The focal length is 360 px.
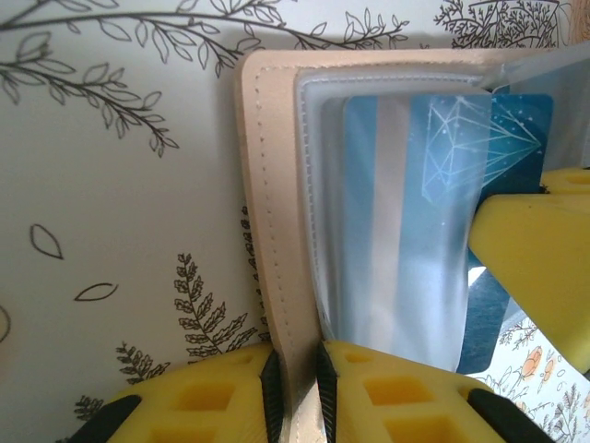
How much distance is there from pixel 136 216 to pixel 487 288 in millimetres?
102

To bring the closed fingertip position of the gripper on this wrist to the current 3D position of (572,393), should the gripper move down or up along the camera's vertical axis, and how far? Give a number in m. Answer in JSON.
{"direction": "down", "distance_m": 0.079}

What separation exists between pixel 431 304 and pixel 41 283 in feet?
0.311

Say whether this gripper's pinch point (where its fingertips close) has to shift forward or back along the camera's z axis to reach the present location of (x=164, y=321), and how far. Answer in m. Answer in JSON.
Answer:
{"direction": "back", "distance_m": 0.020}

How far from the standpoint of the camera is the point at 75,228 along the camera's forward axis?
61mm

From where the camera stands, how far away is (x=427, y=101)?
0.084 metres

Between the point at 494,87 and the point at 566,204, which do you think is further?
the point at 494,87

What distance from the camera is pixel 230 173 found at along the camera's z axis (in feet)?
0.243

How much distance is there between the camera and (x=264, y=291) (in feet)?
0.265

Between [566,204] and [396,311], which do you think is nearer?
[566,204]

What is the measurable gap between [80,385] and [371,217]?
7.1 centimetres

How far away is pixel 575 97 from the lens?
0.114m

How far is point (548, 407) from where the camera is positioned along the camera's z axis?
215mm

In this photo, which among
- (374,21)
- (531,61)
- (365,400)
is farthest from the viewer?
(531,61)

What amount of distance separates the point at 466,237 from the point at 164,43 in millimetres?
88

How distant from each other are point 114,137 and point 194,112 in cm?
1.5

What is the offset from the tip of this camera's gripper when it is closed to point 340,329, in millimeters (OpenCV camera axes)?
(9, -6, 1)

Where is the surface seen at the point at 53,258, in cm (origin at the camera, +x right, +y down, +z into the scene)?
(-4.2, 0.6, 6.1)

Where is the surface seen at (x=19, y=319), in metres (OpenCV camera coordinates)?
(-0.047, 0.016, 0.060)

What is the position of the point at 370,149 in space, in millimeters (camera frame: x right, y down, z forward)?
(17, -17, 83)

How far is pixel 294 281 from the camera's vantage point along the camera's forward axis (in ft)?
0.275

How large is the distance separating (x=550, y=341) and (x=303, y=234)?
60 mm

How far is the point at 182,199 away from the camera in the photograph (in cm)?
7.0

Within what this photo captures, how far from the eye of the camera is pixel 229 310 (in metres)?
0.081

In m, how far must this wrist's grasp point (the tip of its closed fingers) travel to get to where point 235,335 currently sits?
0.021

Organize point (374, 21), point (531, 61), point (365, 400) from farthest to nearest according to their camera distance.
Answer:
1. point (531, 61)
2. point (374, 21)
3. point (365, 400)

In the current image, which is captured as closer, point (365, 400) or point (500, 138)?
point (365, 400)
